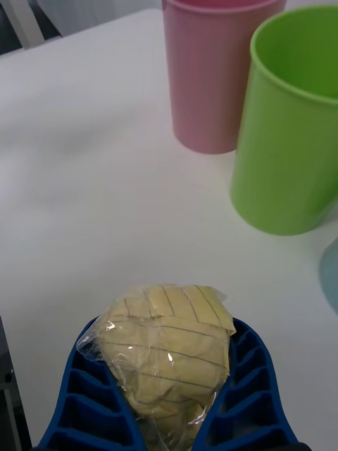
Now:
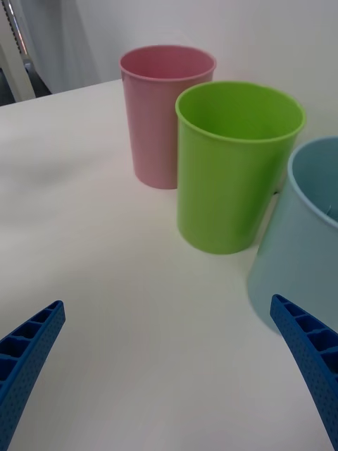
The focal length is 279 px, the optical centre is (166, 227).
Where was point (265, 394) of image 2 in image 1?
out of view
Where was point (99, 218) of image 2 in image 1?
[138, 193]
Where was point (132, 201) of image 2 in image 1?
[174, 169]
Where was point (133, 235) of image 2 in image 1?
[179, 212]
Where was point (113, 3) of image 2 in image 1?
out of view
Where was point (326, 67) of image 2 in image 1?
out of view
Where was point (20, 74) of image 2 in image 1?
[23, 11]
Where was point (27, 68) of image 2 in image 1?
[29, 2]
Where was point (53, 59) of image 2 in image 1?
out of view
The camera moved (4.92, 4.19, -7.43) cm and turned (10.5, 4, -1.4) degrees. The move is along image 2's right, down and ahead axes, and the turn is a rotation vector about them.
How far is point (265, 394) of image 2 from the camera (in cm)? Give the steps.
In image 1: out of view, so can't triangulate
Estimated depth ≈ 33.7 cm
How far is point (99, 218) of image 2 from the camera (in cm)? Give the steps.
In image 1: (138, 193)
Lens distortion: small
Without the rotation = (138, 193) rotated by (-10.5, -4, 1.4) degrees = (119, 243)
Disparity in y = 243 − 218 = 25 px
Pixels from centre = 243 − 227 = 16 px
Depth = (focal length × move down − pixels from centre × move ahead) / disparity = (279 × 4.19 − 16 × (-7.43)) / 25 = (1169.01 − (-118.88)) / 25 = 1287.89 / 25 = 51.5 cm
